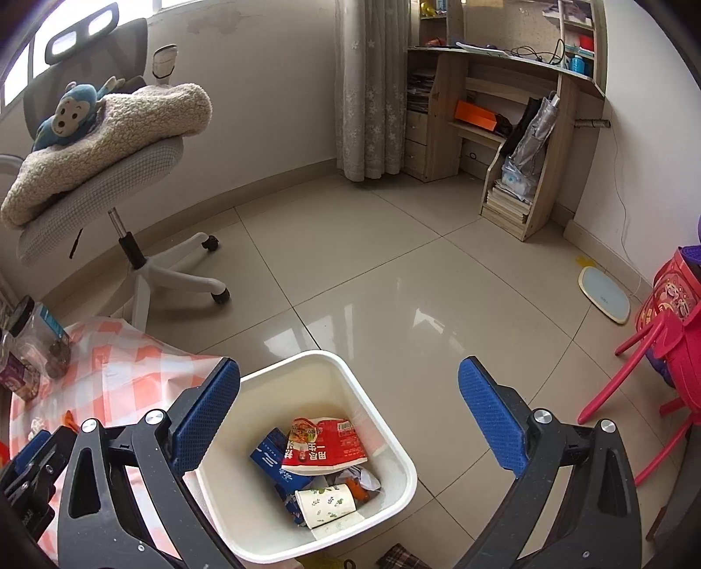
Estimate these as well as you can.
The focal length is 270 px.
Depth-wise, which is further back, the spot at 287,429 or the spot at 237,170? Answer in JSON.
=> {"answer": "spot at 237,170"}
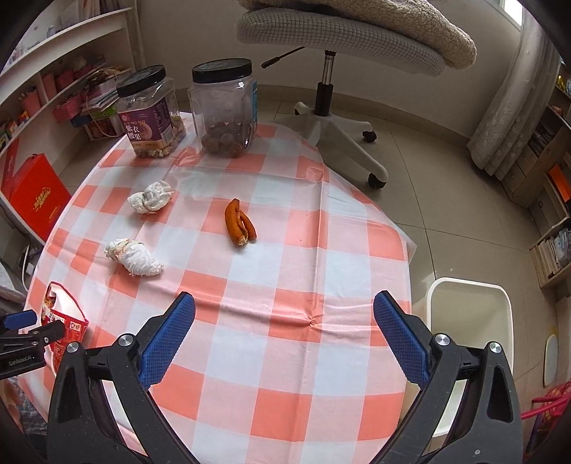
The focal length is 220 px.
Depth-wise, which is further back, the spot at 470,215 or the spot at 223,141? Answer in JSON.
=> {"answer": "spot at 470,215"}
